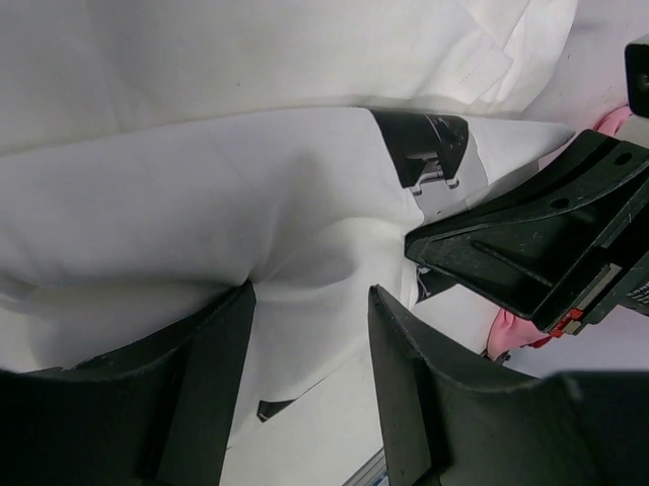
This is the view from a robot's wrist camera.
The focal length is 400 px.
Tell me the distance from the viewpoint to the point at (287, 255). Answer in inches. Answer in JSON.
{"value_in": 5.7}
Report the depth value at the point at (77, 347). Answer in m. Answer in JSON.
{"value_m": 0.111}
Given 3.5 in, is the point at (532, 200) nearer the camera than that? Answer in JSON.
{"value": false}
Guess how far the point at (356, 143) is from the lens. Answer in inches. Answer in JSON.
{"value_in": 5.5}
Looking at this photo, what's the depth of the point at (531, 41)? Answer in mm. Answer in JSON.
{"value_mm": 211}
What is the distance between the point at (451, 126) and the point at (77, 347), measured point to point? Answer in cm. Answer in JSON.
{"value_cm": 15.9}
